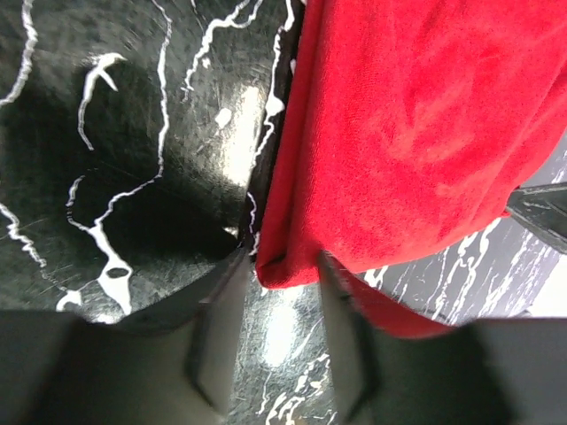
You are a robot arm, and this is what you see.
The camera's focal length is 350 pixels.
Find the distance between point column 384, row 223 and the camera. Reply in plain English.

About 0.17 m from the camera.

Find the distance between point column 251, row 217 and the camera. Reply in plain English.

About 0.15 m from the camera.

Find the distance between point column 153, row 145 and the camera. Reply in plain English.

About 0.11 m from the camera.

